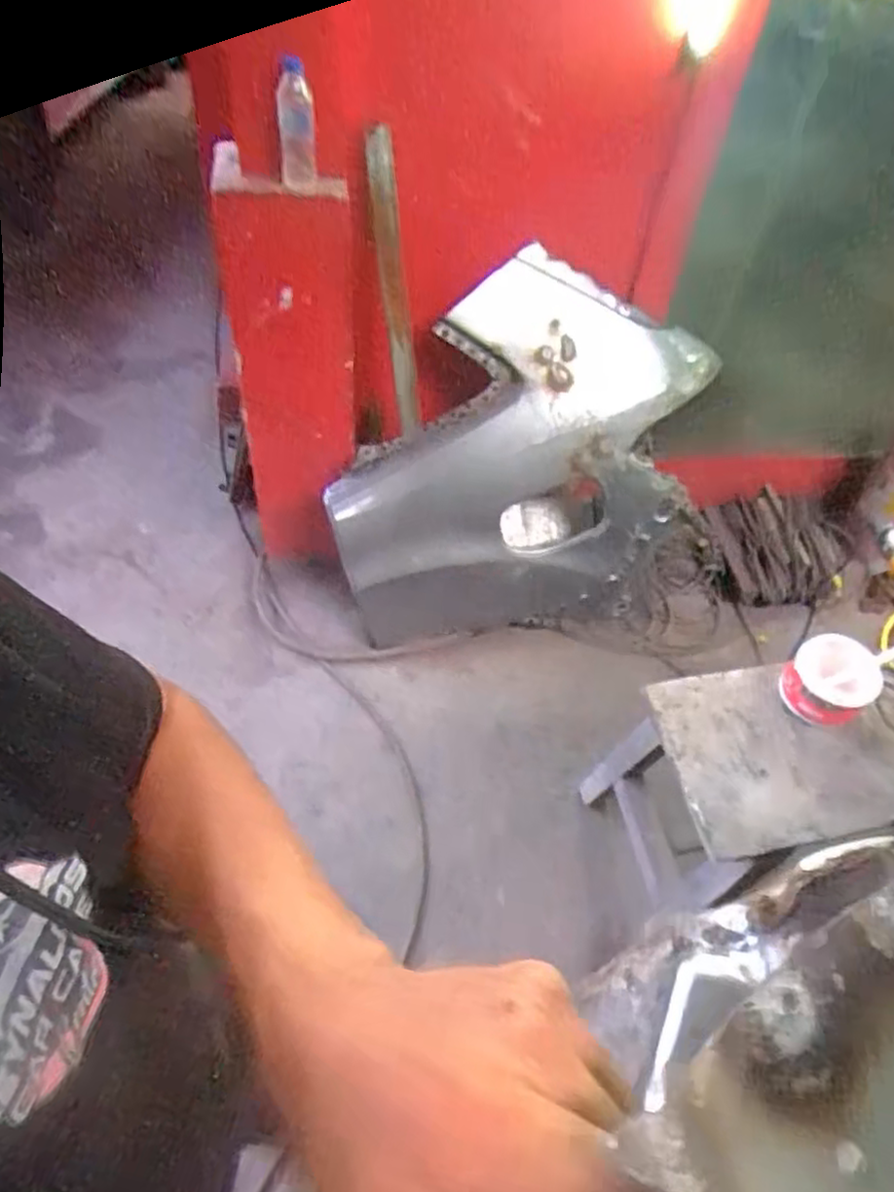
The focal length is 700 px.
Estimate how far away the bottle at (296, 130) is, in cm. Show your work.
Edge pixels: (291, 55), (300, 189)
Actual span: about 22.3 cm
Span in the image = sqrt((300 - 291)^2 + (189 - 55)^2) = 134 px
Distance from the camera = focal length * actual span / span in the image = 700 * 22.3 / 134 = 116.5 cm
